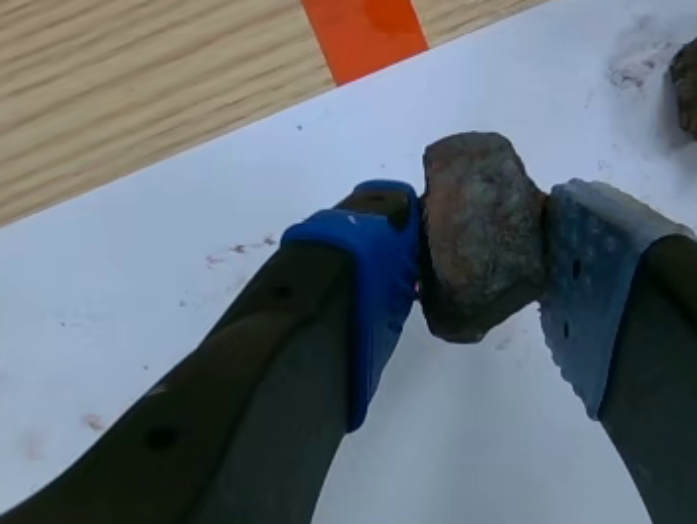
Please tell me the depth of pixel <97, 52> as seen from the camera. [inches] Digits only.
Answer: 5.9
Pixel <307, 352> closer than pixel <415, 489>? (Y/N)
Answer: Y
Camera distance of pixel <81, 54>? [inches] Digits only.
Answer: 5.9
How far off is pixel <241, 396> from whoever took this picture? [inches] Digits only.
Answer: 3.3
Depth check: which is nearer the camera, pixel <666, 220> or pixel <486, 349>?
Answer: pixel <666, 220>
